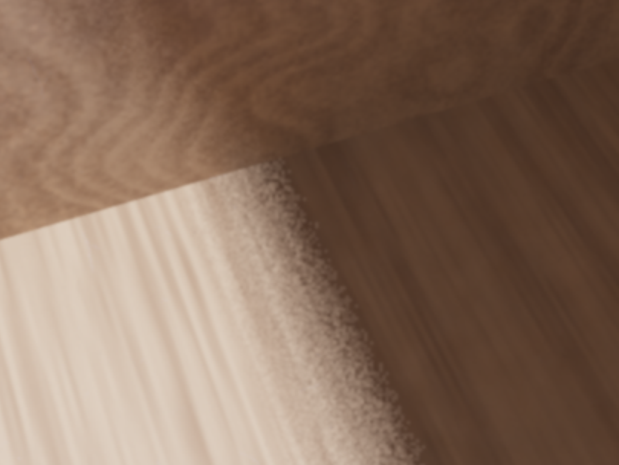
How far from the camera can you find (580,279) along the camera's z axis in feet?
0.816

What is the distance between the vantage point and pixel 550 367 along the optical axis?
236mm

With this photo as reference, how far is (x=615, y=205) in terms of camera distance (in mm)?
261

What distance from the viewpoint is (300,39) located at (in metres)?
0.249

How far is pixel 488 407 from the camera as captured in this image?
0.758ft

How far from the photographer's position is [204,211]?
26.4cm

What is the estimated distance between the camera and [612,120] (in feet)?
0.907

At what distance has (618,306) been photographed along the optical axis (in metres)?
0.244

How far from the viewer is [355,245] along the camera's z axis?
25.7 centimetres
